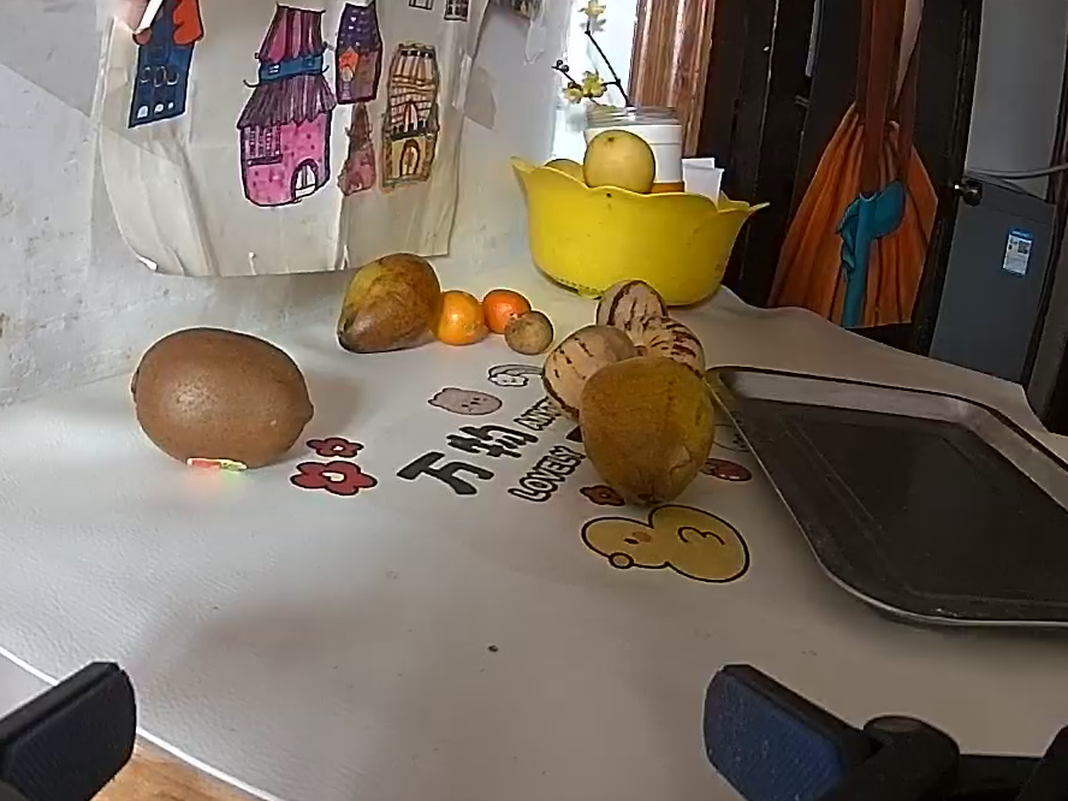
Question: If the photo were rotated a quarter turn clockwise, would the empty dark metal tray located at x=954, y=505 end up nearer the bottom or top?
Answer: bottom

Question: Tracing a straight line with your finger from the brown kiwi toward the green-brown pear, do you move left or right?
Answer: right

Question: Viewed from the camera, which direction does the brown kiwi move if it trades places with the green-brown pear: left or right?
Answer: right

